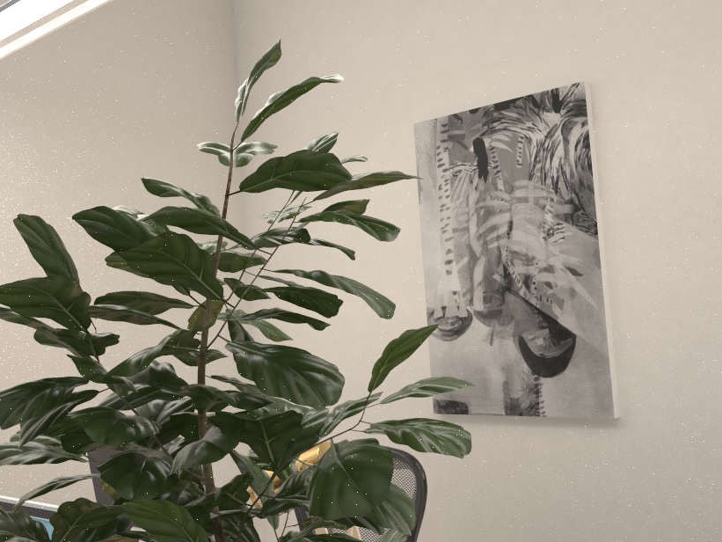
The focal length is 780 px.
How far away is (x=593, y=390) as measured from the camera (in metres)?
2.73

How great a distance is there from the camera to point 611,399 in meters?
2.69

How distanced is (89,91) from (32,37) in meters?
1.04

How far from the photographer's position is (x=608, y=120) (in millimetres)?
2766

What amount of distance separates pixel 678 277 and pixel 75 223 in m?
2.29

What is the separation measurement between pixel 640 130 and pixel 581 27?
0.45 m

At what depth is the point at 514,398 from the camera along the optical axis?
292cm

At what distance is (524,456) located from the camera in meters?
2.94

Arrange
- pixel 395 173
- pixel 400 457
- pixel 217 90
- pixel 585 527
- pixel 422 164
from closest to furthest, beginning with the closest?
pixel 395 173
pixel 400 457
pixel 585 527
pixel 422 164
pixel 217 90

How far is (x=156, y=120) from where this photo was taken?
11.6ft

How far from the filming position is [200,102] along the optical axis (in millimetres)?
3736

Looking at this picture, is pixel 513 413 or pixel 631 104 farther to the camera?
pixel 513 413

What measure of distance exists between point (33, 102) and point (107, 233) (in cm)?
261

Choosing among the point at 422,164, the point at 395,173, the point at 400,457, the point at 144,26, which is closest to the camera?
the point at 395,173

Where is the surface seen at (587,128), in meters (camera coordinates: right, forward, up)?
(0.80, 2.76, 0.50)

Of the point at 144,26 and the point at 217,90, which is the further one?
the point at 217,90

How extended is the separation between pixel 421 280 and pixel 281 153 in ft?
3.32

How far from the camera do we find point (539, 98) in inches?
113

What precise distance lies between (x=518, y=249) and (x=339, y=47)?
1.31m

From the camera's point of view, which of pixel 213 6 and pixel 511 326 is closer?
pixel 511 326

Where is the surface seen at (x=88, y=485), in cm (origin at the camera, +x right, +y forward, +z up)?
(-108, 309, -85)

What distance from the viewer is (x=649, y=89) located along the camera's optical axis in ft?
8.79

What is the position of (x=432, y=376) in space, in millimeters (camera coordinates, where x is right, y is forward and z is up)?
(285, 3141, -421)
